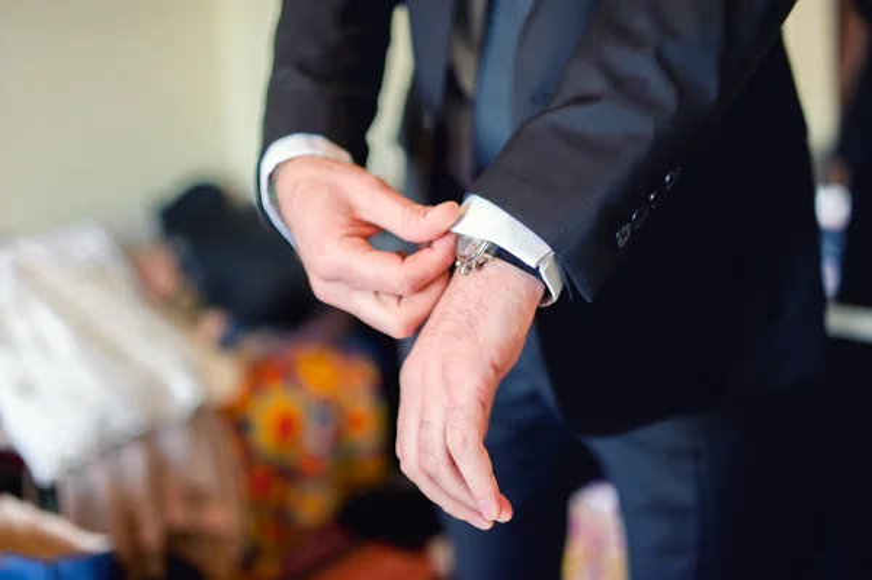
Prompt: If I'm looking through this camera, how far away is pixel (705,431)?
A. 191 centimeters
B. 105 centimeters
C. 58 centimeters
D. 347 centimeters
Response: B. 105 centimeters

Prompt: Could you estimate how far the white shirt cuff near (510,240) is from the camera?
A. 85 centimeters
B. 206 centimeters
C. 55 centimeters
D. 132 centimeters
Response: A. 85 centimeters

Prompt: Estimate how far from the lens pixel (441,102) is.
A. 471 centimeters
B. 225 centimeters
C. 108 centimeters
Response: C. 108 centimeters

